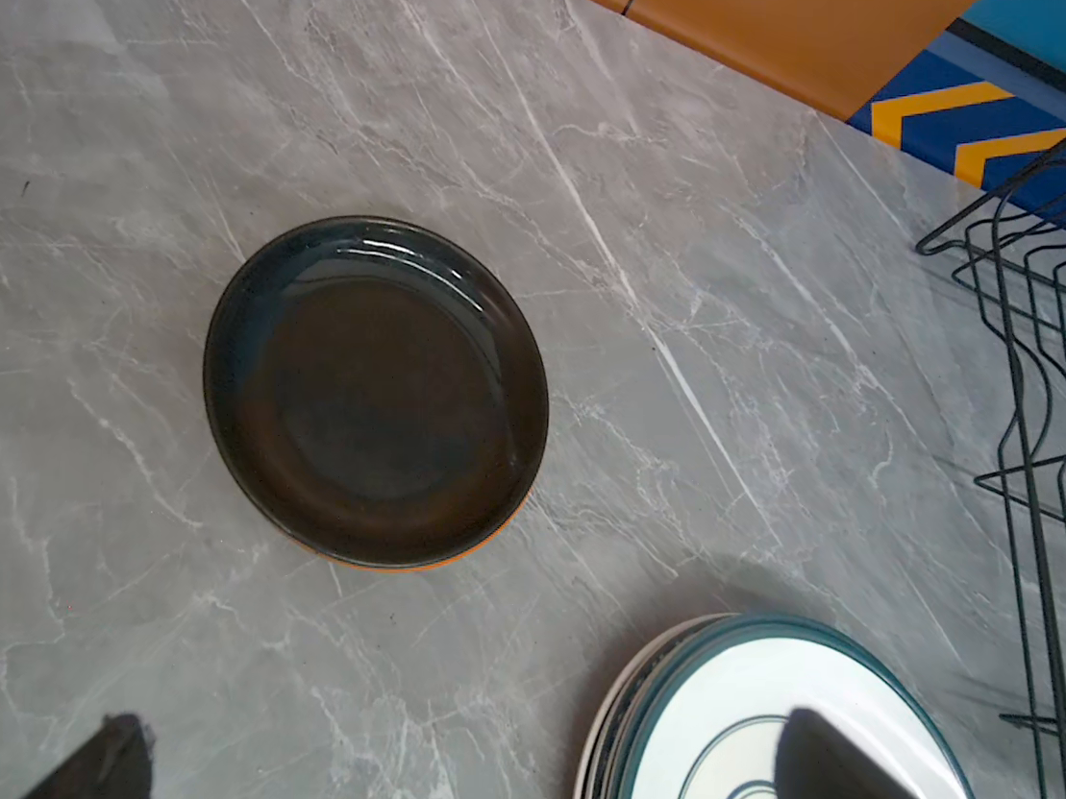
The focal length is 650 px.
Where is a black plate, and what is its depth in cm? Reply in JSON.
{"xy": [370, 371], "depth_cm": 29.1}
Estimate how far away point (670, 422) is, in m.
0.36
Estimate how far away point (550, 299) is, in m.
0.37
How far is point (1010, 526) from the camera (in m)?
0.40
